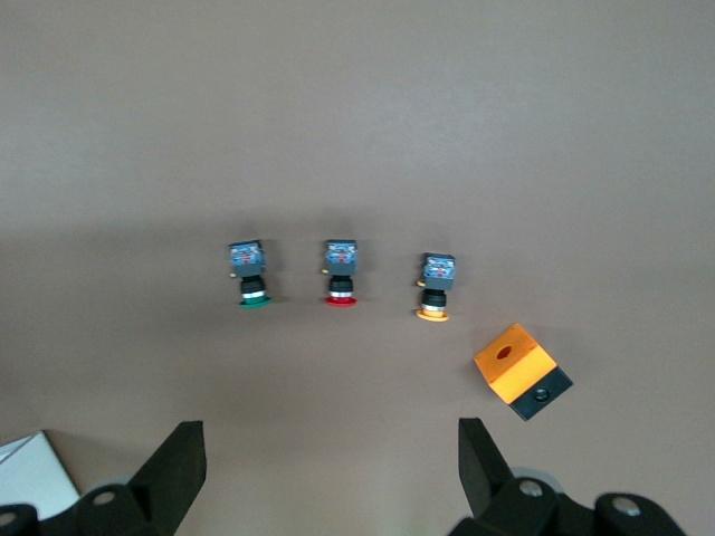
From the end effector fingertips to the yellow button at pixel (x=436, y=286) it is 360 mm.
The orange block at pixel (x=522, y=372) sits 479 mm from the camera.
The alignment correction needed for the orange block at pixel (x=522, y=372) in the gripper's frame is 194 mm to the right and 91 mm down.
